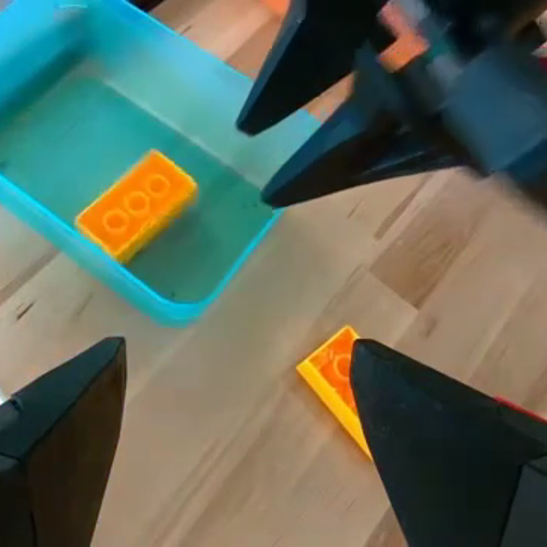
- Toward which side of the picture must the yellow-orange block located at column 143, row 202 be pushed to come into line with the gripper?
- Right
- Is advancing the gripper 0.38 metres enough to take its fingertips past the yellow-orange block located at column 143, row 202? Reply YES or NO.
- YES
